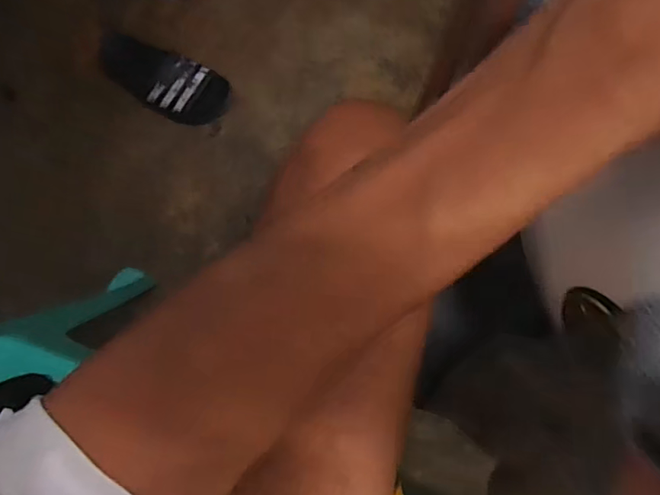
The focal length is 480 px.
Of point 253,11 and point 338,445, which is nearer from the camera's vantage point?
point 338,445

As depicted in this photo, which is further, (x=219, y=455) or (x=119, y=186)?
(x=119, y=186)

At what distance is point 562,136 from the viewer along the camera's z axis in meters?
0.125

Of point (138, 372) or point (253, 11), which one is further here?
point (253, 11)

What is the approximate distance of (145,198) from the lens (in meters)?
0.868

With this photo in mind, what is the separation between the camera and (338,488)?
242mm

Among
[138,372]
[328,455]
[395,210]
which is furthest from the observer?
[328,455]

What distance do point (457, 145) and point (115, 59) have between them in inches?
34.48

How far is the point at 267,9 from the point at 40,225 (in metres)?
0.558

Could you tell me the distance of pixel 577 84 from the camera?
12.4 centimetres

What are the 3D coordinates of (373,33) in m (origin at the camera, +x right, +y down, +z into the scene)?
(0.082, -0.398, 0.898)

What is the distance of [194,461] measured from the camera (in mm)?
175

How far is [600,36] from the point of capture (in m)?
0.122

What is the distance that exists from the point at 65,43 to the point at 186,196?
1.057 feet

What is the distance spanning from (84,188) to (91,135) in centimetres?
9.5

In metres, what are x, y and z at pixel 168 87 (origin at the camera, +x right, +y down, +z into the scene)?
(-0.273, -0.269, 0.814)

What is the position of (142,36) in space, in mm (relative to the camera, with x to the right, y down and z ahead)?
(-332, -376, 858)

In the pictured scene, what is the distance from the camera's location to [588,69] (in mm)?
122

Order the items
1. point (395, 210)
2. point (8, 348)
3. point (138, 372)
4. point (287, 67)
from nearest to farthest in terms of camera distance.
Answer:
1. point (395, 210)
2. point (138, 372)
3. point (8, 348)
4. point (287, 67)

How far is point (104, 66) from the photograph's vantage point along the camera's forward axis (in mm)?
845

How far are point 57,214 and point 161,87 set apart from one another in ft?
0.911

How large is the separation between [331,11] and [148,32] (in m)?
0.333

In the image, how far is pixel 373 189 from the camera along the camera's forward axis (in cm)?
14.6
